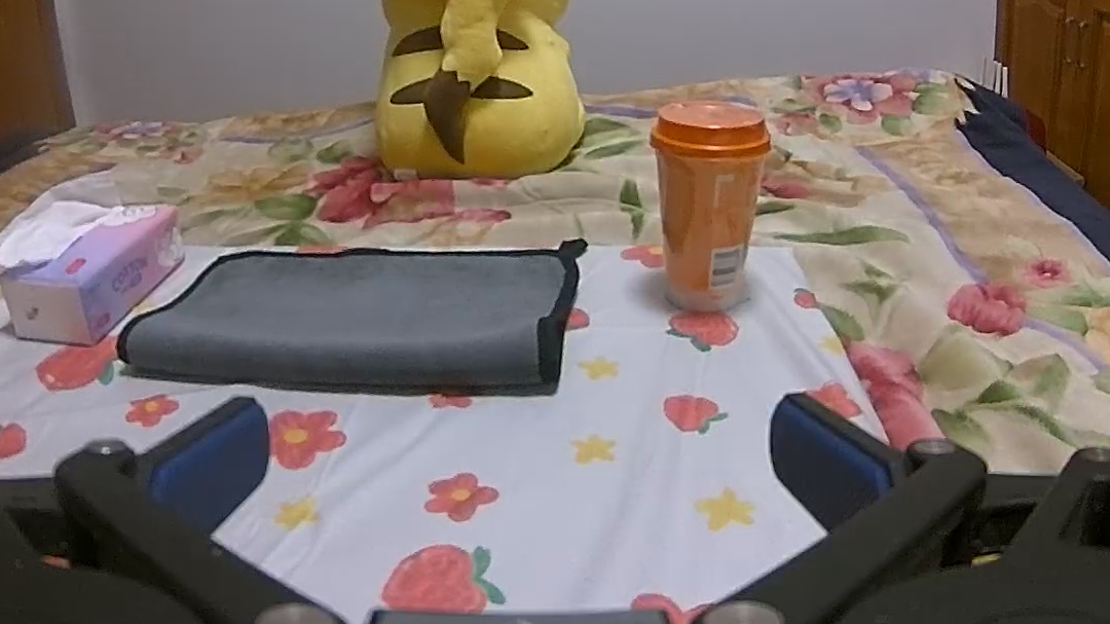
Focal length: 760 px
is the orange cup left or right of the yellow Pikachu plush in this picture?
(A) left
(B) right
(B)

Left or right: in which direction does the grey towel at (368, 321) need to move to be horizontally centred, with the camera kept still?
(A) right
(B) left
(A)

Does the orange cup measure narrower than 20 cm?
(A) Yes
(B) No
(A)

